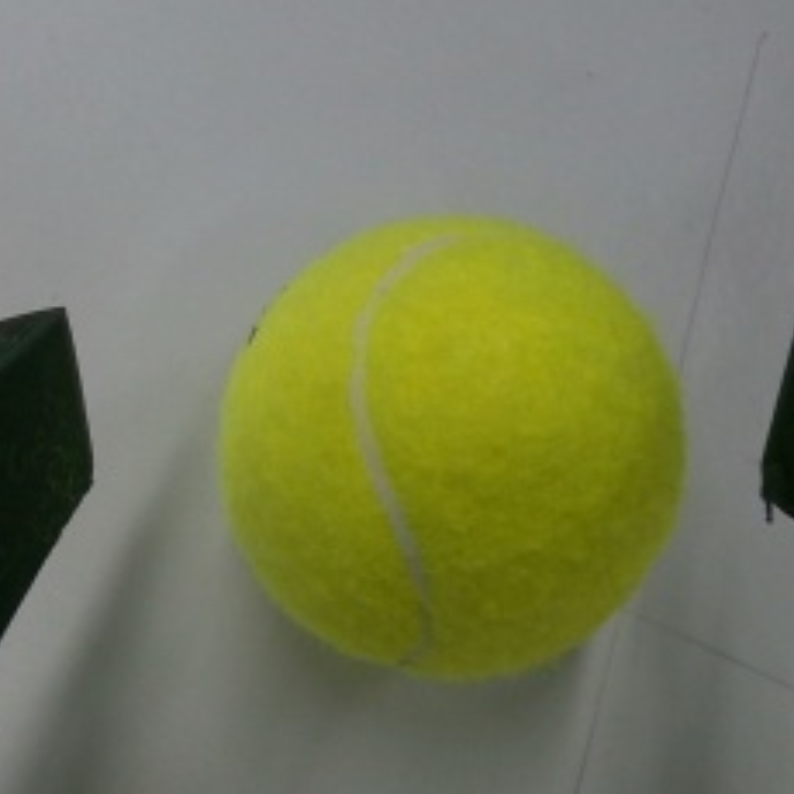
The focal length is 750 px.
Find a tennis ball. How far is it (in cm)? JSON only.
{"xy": [450, 447], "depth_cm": 8.2}
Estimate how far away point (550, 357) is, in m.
0.086
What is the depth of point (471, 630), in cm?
8.9
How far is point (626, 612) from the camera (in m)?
0.144
